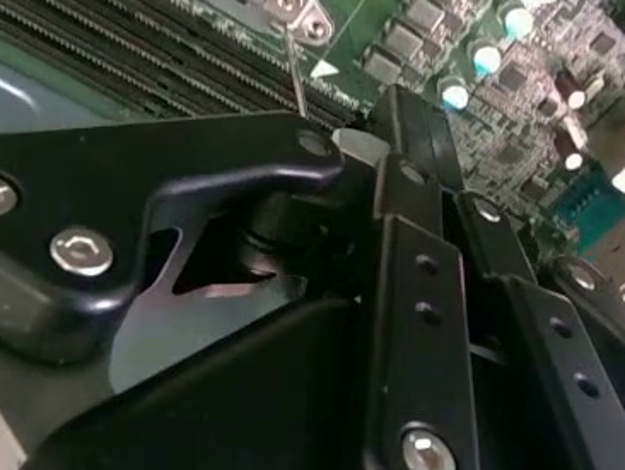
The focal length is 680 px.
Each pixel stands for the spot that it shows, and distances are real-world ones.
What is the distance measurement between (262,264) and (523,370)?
0.044 m

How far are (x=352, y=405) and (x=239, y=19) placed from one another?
5.84 inches

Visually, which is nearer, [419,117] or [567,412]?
[567,412]

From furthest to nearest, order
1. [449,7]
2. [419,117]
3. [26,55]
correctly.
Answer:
1. [26,55]
2. [449,7]
3. [419,117]

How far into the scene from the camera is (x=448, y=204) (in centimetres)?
12.2

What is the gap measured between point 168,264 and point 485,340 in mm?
46

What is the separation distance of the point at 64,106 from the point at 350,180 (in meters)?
0.130

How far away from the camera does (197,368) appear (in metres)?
0.072

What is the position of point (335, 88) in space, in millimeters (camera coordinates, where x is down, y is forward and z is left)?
(-45, 206, -7)

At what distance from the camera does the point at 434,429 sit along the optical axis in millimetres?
67

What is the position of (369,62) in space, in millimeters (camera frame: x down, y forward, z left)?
(-50, 193, -17)

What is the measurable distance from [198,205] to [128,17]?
0.121 m

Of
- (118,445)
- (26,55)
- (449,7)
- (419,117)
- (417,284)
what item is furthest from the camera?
(26,55)

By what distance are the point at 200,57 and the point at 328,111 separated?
4.2cm

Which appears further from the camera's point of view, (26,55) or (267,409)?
(26,55)

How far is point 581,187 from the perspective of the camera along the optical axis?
22.0cm

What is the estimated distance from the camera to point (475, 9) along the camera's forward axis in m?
0.187

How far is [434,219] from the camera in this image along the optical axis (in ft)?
0.350

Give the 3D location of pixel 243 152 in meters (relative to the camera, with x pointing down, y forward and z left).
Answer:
(-0.012, 0.102, 0.010)

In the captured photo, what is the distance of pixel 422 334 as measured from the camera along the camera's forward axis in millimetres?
79

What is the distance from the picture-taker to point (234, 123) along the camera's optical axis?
107mm

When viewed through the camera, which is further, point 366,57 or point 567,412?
point 366,57

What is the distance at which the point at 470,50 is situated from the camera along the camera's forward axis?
0.194 m
